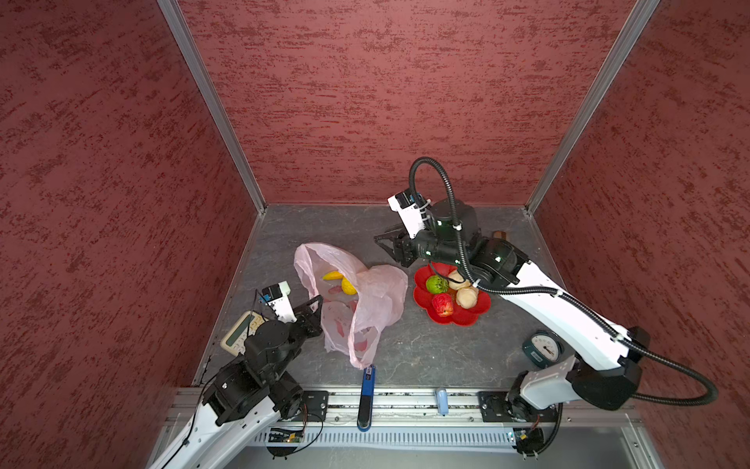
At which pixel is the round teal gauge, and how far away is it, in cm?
(540, 351), 80.2 cm
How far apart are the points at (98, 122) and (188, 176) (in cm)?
26.3
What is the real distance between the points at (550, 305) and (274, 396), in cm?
60.7
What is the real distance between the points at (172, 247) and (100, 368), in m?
0.296
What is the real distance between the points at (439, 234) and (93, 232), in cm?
65.8
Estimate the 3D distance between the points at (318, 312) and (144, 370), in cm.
42.9
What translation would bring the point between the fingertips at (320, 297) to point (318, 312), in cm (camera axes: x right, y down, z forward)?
0.3, 2.9, -3.7
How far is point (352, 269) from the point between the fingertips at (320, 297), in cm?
11.0
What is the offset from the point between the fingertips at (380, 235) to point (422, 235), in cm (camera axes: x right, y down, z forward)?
8.2, 0.0, -8.7
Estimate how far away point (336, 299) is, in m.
0.963
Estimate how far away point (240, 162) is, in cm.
107.1
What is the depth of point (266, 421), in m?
0.612
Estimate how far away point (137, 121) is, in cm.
64.5
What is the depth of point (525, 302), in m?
0.459
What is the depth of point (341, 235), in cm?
115.1
